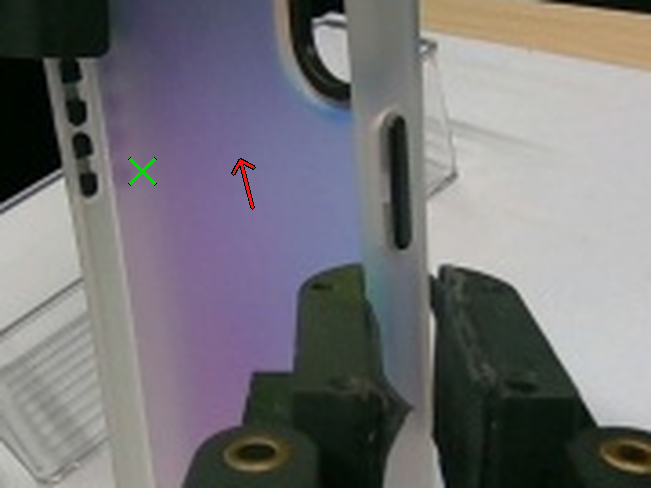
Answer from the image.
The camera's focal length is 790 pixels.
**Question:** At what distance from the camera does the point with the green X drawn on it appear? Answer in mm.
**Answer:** 136 millimetres

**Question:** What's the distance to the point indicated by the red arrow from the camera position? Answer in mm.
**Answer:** 128 millimetres

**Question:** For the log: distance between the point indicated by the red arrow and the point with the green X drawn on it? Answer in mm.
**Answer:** 19 millimetres

